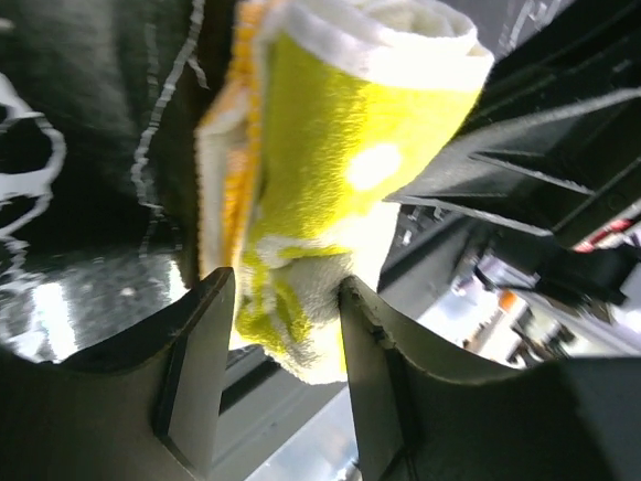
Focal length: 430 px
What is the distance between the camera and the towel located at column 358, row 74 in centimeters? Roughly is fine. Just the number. 9
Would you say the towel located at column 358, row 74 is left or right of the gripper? right
